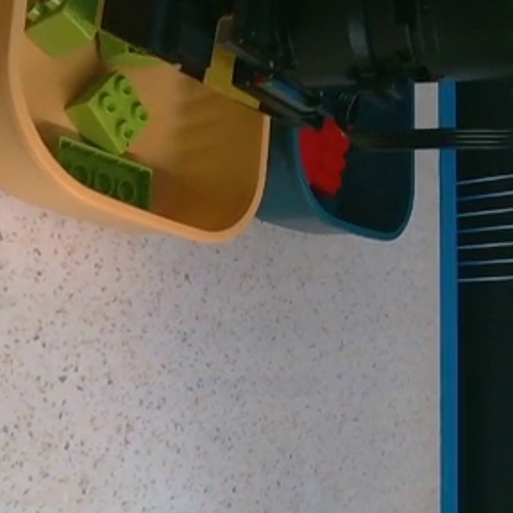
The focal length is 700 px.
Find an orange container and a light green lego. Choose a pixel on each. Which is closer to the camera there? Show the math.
Orange container: pixel (204, 143), depth ≈ 40.2 cm
Light green lego: pixel (109, 113), depth ≈ 34.9 cm
Comparison: 34.9 < 40.2
Answer: light green lego
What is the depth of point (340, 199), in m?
0.55
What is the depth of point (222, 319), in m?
0.45
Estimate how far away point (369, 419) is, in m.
0.60
